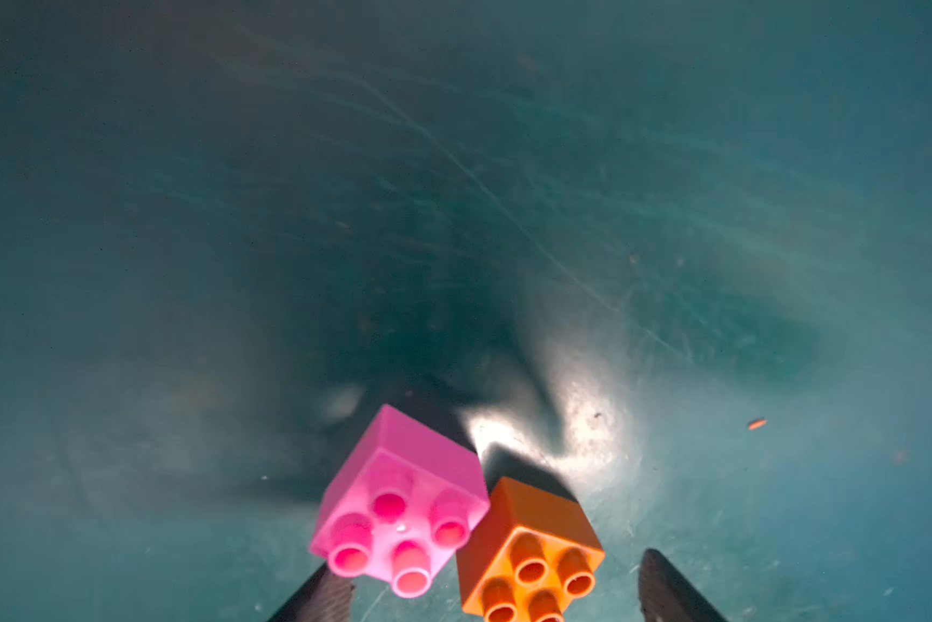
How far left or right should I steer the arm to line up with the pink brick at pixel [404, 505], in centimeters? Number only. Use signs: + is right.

-1.8

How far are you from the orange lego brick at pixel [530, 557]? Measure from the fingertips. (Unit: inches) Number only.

0.4

